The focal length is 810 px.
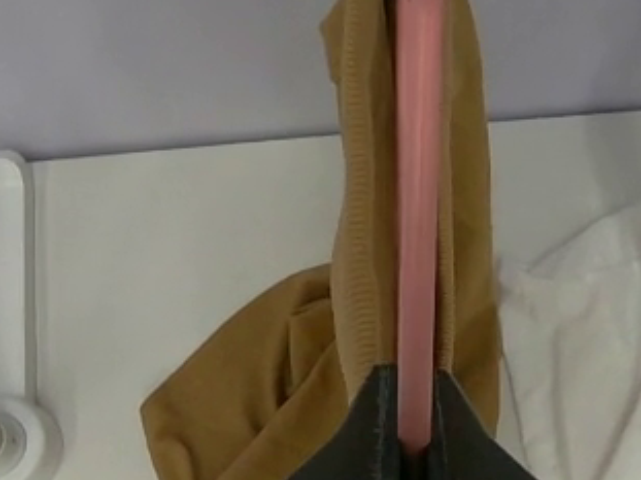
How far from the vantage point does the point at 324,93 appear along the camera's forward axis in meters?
0.514

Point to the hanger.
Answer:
(419, 89)

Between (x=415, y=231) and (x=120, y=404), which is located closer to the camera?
(x=415, y=231)

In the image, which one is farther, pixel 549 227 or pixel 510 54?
pixel 549 227

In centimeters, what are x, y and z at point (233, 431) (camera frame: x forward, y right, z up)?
(47.5, -5.0, -11.2)

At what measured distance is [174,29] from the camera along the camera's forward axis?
1.460ft

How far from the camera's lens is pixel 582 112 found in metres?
0.560

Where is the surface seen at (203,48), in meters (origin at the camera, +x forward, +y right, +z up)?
(0.462, -0.063, 0.105)

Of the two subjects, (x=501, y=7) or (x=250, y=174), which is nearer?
(x=501, y=7)

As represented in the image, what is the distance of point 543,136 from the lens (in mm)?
551

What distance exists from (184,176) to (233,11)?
14.9 centimetres

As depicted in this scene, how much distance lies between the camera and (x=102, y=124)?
531 millimetres

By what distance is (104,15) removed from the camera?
1.414 feet

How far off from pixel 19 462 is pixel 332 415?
0.568 feet

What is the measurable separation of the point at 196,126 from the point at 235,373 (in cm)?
16.5

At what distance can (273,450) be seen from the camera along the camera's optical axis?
1.500 feet

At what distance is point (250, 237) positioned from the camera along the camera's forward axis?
533 mm

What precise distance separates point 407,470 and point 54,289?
0.464 m
